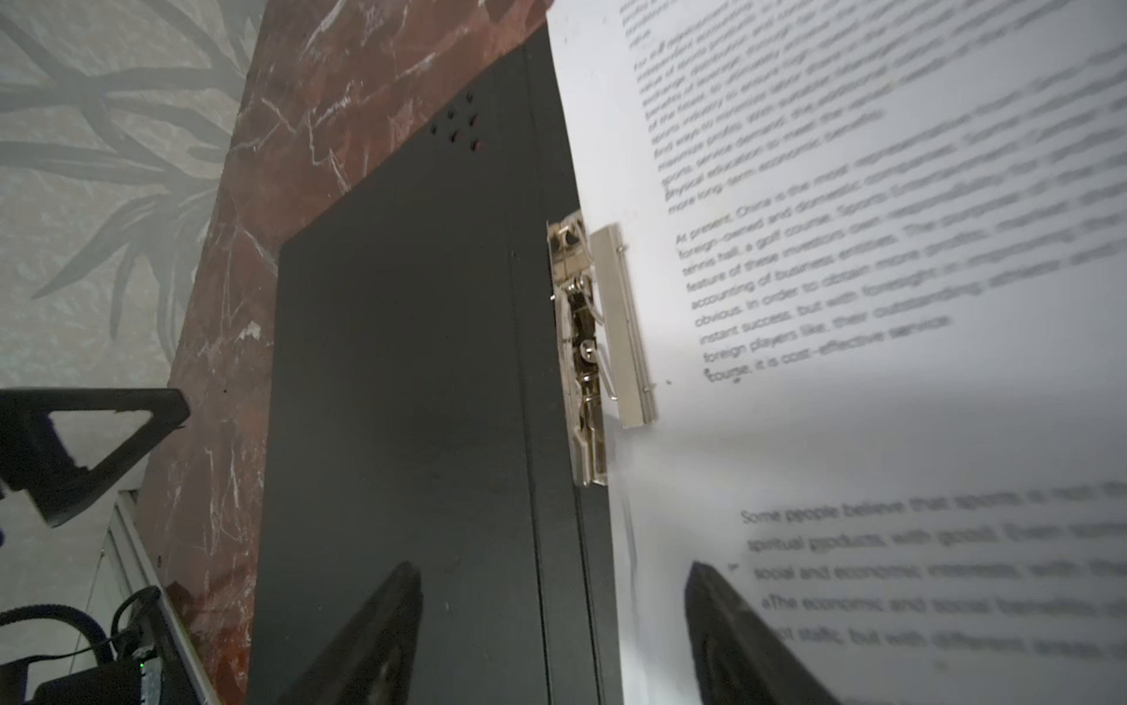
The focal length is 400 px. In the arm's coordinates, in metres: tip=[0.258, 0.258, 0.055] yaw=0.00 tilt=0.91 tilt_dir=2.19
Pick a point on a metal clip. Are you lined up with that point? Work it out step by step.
Metal clip: pixel (581, 258)
Spot straight below the gripper: (624, 549)
Gap right in the picture ≈ -0.012 m
Gap up in the picture ≈ 0.098 m
Picture right, in the arm's axes = (cos(yaw), sin(yaw)) = (cos(0.00), sin(0.00)) = (1.000, 0.000)
Picture up, in the arm's axes = (-sin(yaw), cos(yaw)) = (0.000, 1.000)
Move = gap right × picture right + gap up × picture up = -0.012 × (1.000, 0.000) + 0.098 × (0.000, 1.000) = (-0.012, 0.098) m
New position = tip + move = (0.258, 0.258) + (-0.012, 0.098) = (0.246, 0.356) m
Length of the move = √((-0.012)² + 0.098²) = 0.099 m
Lined up (within 0.02 m)? 0.099 ≥ 0.02, so no
